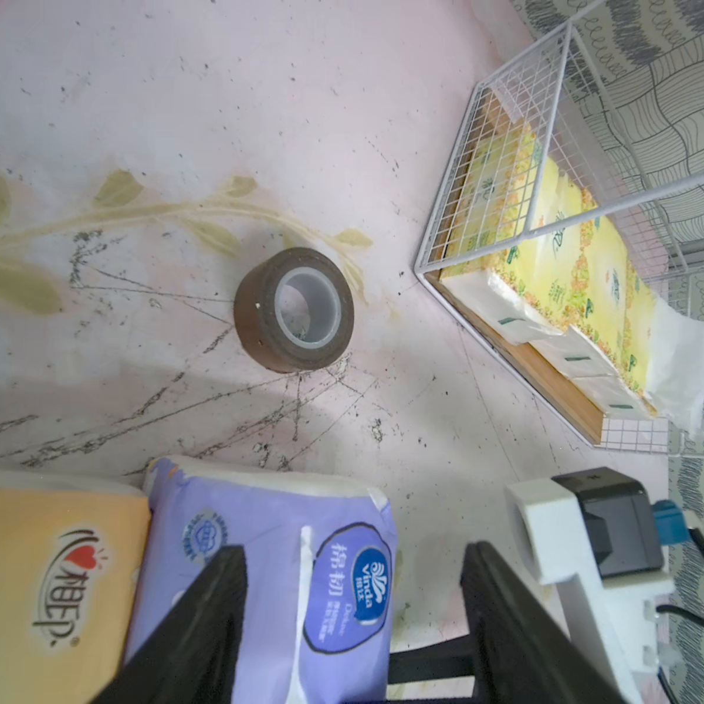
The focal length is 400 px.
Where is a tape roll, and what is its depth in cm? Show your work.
Pixel: (294, 304)
Edge pixels: (234, 316), (352, 303)
Span in pixels = √((352 − 234)² + (316 − 303)²) = 119 px
Physical span ≈ 6.0 cm
Distance = focal length × physical span / span in pixels = 400 × 6.0 / 119 = 20.2 cm
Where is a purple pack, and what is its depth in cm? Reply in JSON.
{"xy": [313, 529], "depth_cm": 14.7}
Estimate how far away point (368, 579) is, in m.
0.155
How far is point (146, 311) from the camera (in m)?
0.172
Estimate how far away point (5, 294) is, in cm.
14.4
